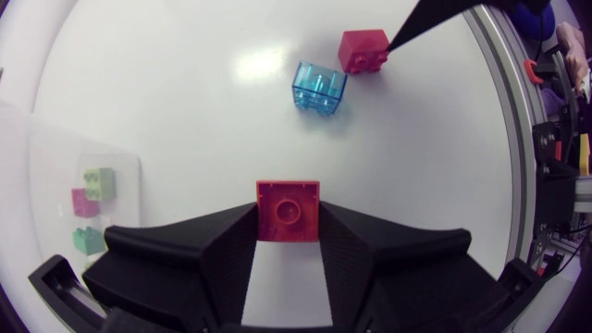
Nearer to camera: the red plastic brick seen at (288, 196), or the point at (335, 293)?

the point at (335, 293)

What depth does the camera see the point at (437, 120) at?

14.4cm

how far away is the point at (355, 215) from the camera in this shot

7.6cm

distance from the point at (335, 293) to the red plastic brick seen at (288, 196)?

5.3cm

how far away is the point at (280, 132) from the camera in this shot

15.1cm

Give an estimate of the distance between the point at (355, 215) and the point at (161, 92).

18.5cm

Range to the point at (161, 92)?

16.3cm

